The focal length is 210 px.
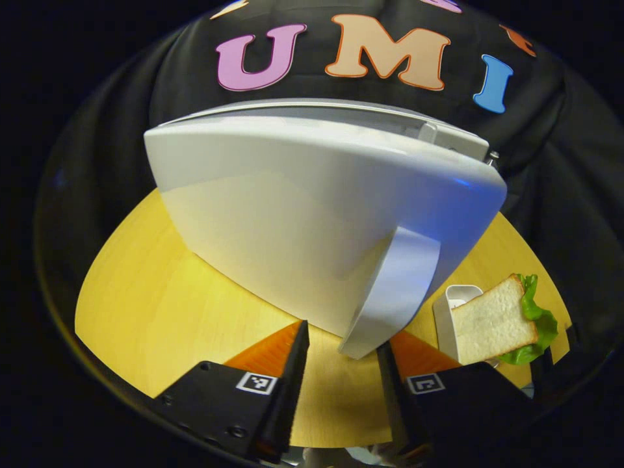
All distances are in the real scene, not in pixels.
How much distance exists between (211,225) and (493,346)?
0.336m

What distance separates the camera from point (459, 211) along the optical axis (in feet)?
0.216

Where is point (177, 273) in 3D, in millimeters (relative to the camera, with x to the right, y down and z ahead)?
(-245, 77, 309)

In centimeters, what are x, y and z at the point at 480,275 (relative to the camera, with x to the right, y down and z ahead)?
(30.3, 8.7, 28.1)

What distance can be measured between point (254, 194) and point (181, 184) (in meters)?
0.114

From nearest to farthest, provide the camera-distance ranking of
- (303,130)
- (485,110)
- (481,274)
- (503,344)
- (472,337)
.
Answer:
1. (303,130)
2. (503,344)
3. (472,337)
4. (481,274)
5. (485,110)

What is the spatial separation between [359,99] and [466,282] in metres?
0.589

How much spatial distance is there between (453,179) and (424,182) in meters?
0.011

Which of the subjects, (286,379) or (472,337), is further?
(472,337)

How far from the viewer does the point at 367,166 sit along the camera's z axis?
0.241 ft

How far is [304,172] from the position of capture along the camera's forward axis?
92mm

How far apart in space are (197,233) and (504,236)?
0.622 meters

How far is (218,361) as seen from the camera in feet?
0.661

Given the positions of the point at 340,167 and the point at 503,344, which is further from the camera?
the point at 503,344

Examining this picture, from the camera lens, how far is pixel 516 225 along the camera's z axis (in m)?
0.588

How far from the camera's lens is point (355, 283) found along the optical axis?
12.9 cm

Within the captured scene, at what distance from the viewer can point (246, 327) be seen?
9.45 inches

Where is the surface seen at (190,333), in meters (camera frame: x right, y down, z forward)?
(-0.180, 0.155, 0.228)

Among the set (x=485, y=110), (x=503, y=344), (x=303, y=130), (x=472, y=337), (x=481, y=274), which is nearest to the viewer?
(x=303, y=130)

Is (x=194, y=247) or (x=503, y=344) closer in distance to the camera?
(x=503, y=344)

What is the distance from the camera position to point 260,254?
16.9 cm

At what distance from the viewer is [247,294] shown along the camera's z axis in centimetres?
27.8

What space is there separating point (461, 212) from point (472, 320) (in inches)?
8.69
